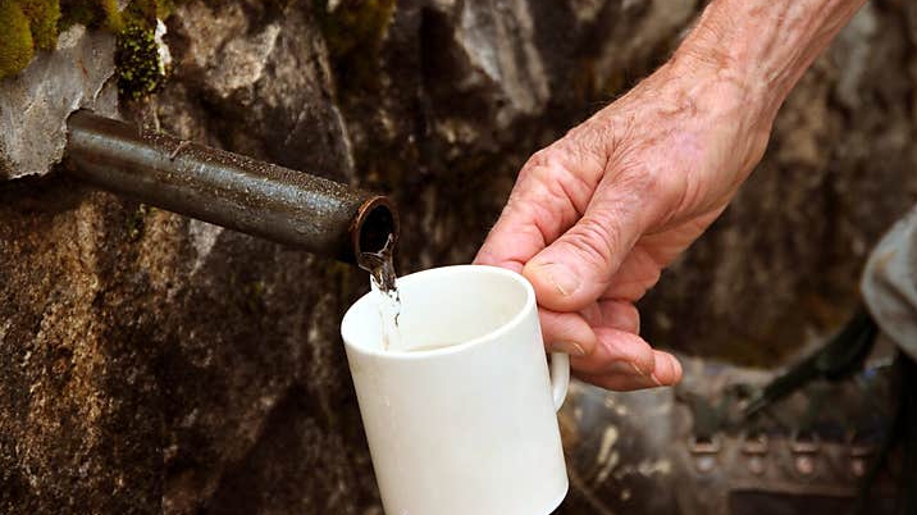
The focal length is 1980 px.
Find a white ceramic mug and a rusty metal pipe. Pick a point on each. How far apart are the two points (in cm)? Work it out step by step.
White ceramic mug: pixel (459, 406), depth ≈ 79.4 cm
Rusty metal pipe: pixel (228, 190), depth ≈ 82.7 cm
Gap across the image ≈ 13.2 cm
Depth gap = 82.7 - 79.4 = 3.3 cm
Distance = √(gap across the image² + depth gap²) = √(13.2² + 3.3²) = 13.6 cm
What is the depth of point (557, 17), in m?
1.229
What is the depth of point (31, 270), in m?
0.865
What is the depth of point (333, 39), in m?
1.058
